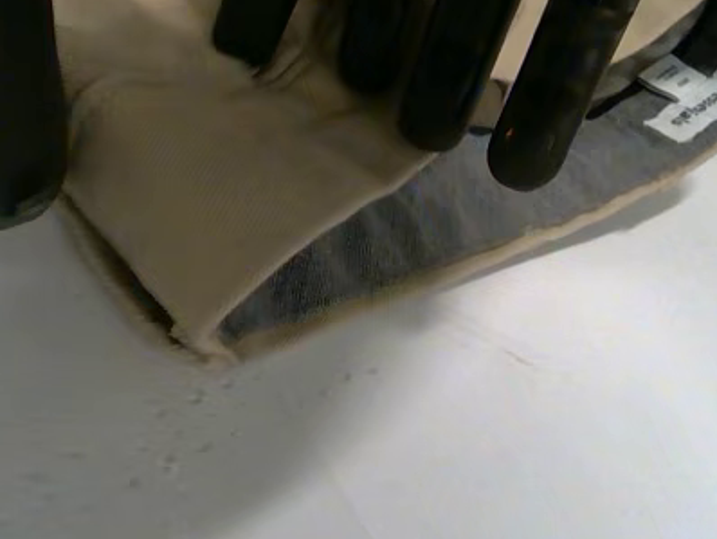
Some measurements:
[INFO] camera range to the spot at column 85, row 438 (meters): 0.102
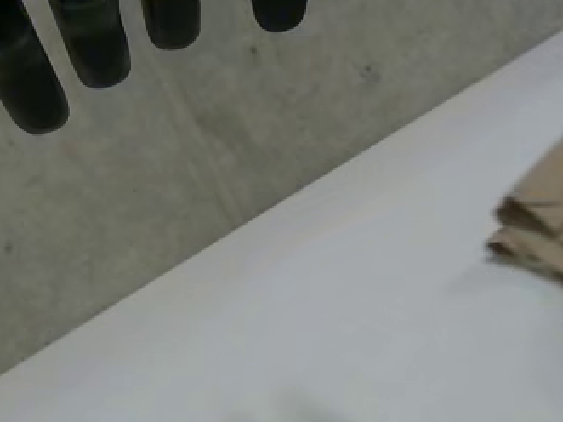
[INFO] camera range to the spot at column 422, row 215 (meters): 0.479
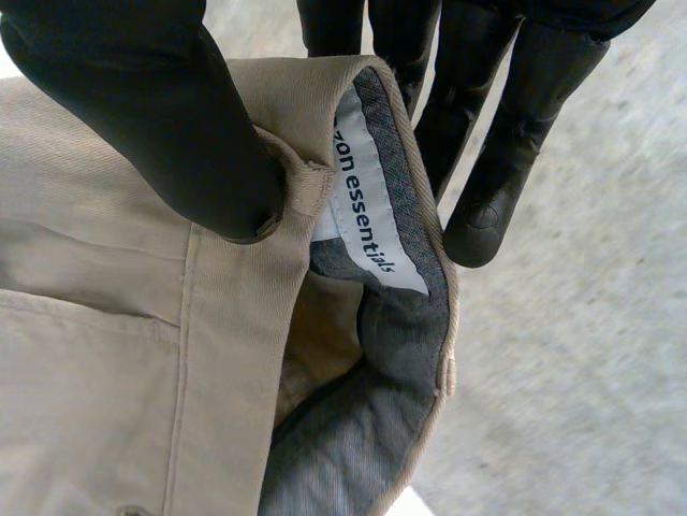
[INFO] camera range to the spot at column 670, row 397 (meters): 0.512
